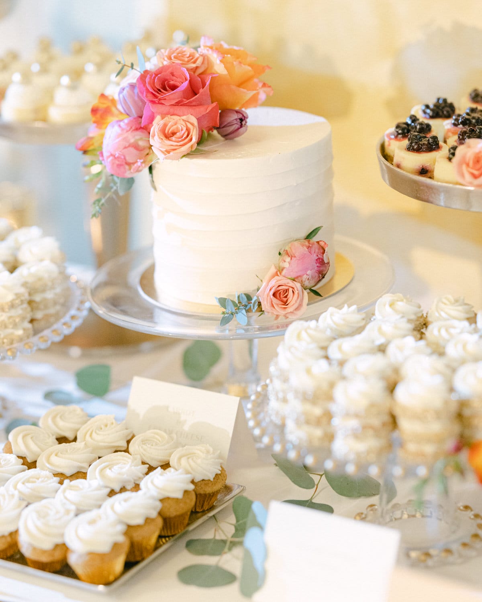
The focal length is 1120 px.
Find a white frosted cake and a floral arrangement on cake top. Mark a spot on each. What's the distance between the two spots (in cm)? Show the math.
White frosted cake: at (241, 206), depth ≈ 92.0 cm
Floral arrangement on cake top: at (170, 110), depth ≈ 90.9 cm
Difference across the image ≈ 9.6 cm
Depth difference = 92.0 − 90.9 = 1.1 cm
Total distance = √(difference across the image² + depth difference²) = √(9.6² + 1.1²) = 9.7 cm
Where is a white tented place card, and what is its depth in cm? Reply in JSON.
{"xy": [183, 412], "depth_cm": 93.0}
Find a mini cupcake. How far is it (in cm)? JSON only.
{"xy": [96, 546], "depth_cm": 79.4}
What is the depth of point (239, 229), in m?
0.929
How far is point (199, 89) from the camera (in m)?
0.916
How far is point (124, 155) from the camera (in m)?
0.923
